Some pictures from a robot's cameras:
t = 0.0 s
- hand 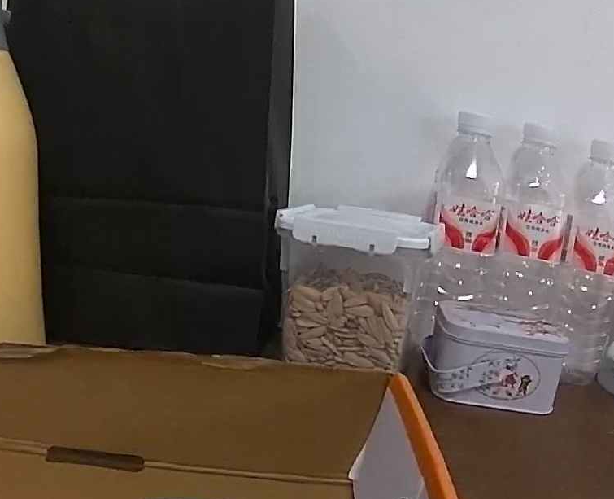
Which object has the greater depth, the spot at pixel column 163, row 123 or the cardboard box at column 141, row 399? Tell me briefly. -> The spot at pixel column 163, row 123, by depth.
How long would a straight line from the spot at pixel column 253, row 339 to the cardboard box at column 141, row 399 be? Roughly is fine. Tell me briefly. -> approx 180 millimeters
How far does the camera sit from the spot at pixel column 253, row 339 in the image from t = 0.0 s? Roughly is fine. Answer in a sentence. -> It's about 481 millimeters away.
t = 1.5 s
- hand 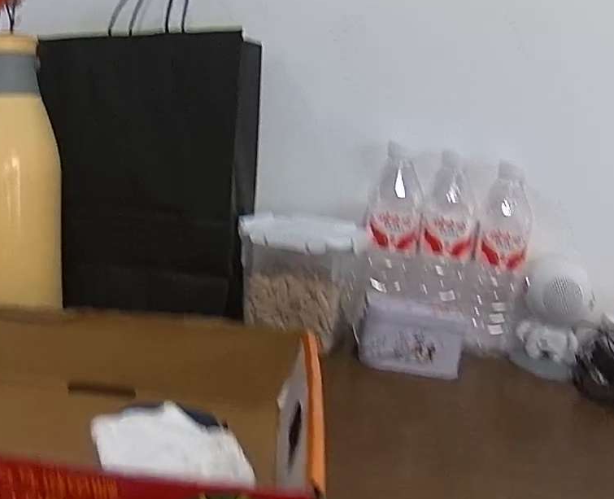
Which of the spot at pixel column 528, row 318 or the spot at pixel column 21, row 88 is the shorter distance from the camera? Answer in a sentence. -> I'd say the spot at pixel column 21, row 88.
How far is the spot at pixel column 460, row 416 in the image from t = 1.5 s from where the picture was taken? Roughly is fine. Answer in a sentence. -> It's roughly 507 millimeters from the lens.
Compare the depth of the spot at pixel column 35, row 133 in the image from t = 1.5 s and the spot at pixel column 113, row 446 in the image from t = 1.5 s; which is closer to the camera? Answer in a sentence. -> The spot at pixel column 113, row 446 in the image from t = 1.5 s is closer to the camera.
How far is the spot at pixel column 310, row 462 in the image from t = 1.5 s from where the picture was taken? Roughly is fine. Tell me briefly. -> Roughly 270 millimeters from the viewpoint.
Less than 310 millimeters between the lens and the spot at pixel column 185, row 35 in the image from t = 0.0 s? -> nope
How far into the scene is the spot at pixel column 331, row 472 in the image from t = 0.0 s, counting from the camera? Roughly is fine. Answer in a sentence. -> It's roughly 317 millimeters from the lens.
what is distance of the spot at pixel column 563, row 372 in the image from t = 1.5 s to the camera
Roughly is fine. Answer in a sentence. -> It's 654 millimeters away.
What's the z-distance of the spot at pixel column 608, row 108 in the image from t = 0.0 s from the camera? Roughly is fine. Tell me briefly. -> About 526 millimeters.
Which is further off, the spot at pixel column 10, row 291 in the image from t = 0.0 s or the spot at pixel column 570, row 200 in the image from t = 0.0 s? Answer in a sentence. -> The more distant is the spot at pixel column 570, row 200 in the image from t = 0.0 s.
